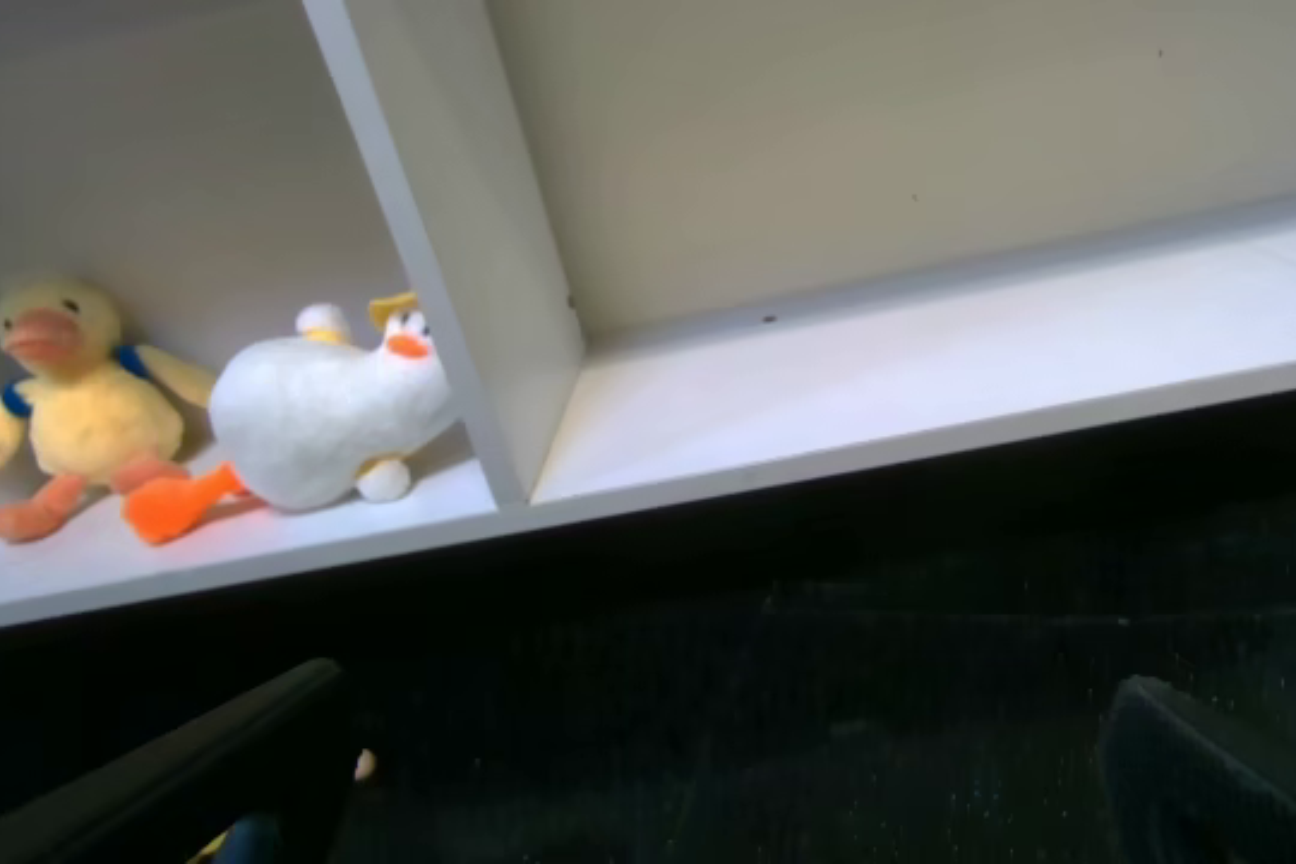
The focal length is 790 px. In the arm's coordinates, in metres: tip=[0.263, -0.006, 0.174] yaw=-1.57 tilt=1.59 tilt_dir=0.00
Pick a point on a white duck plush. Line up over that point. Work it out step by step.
White duck plush: at (327, 409)
Where the gripper would land: below the picture
Error right in the picture ≈ -0.187 m
Error up in the picture ≈ 0.224 m
Picture right, in the arm's axes = (cos(yaw), sin(yaw)) = (cos(-1.57), sin(-1.57)) = (0.001, -1.000)
Picture up, in the arm's axes = (-sin(yaw), cos(yaw)) = (1.000, 0.001)
Move = error right × picture right + error up × picture up = -0.187 × (0.001, -1.000) + 0.224 × (1.000, 0.001) = (0.224, 0.187) m
Goal = tip + move = (0.263, -0.006) + (0.224, 0.187) = (0.487, 0.181) m
Length of the move = √(0.224² + 0.187²) = 0.292 m
Lined up before the move (within 0.02 m)? 0.292 ≥ 0.02, so no
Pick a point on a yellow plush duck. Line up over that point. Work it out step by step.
Yellow plush duck: at (102, 421)
Where the gripper would land: below the picture
Error right in the picture ≈ -0.347 m
Error up in the picture ≈ 0.282 m
Picture right, in the arm's axes = (cos(yaw), sin(yaw)) = (cos(-1.57), sin(-1.57)) = (0.001, -1.000)
Picture up, in the arm's axes = (-sin(yaw), cos(yaw)) = (1.000, 0.001)
Move = error right × picture right + error up × picture up = -0.347 × (0.001, -1.000) + 0.282 × (1.000, 0.001) = (0.282, 0.347) m
Goal = tip + move = (0.263, -0.006) + (0.282, 0.347) = (0.545, 0.341) m
Length of the move = √(0.282² + 0.347²) = 0.447 m
Lined up before the move (within 0.02 m)? 0.447 ≥ 0.02, so no
